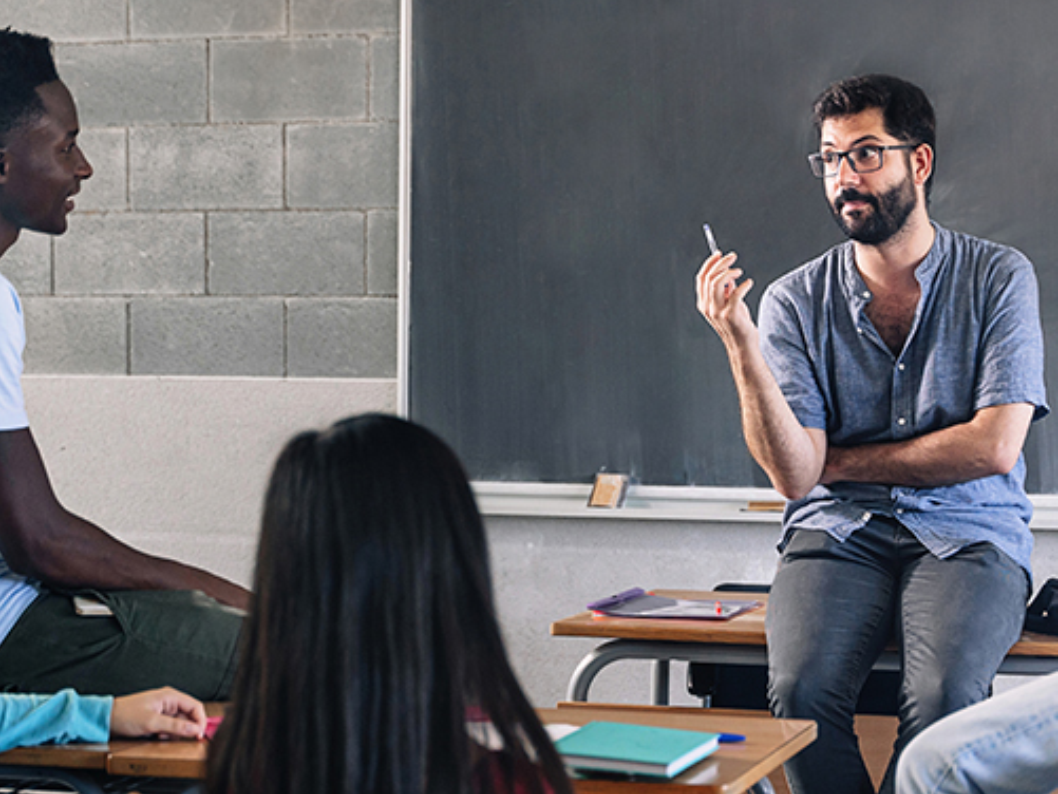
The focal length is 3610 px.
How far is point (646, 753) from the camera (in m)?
5.891
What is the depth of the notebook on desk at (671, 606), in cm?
754.5
